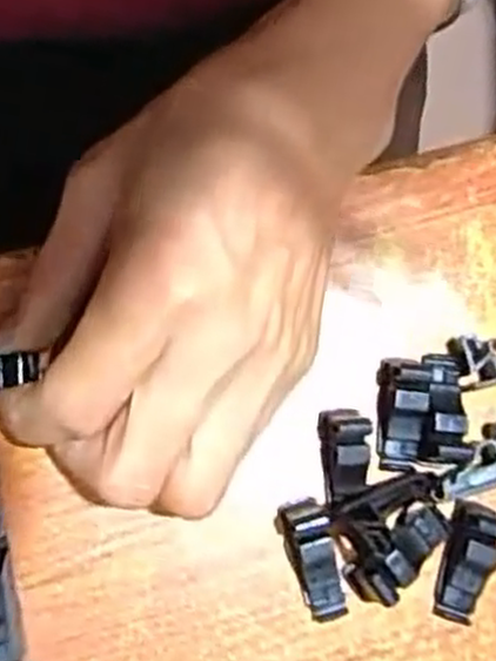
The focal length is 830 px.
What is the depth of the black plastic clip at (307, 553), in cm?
21.9
